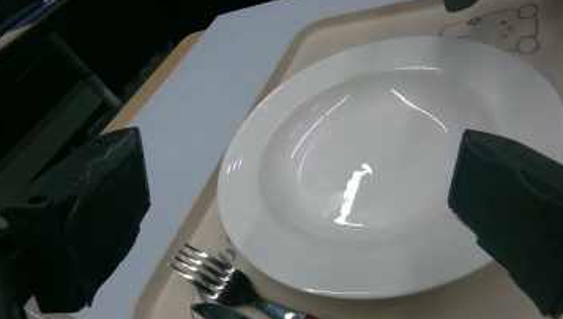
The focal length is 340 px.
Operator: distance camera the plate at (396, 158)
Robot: 24.5 centimeters
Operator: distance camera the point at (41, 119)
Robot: 157.9 centimeters
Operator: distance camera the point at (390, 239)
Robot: 19.1 centimeters
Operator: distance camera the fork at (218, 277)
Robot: 23.6 centimeters
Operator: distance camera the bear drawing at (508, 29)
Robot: 28.3 centimeters
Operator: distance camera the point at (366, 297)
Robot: 15.6 centimeters
